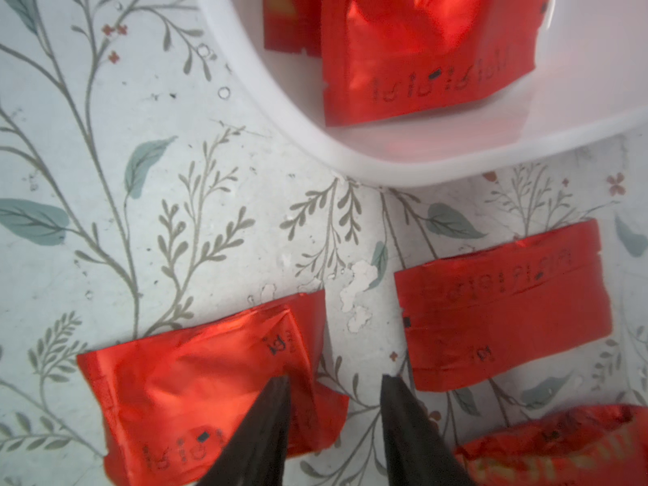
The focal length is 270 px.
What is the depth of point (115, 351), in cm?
10.2
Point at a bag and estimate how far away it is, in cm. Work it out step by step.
Location: (501, 307)
Endpoints: (491, 249), (521, 364)
Size in the image = √((521 − 491)² + (364 − 249)²) = 119 px
Real size ≈ 5.0 cm
Depth = focal length × real size / size in the image = 270 × 5.0 / 119 = 11.3 cm
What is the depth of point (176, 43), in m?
0.11
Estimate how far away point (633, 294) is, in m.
0.15
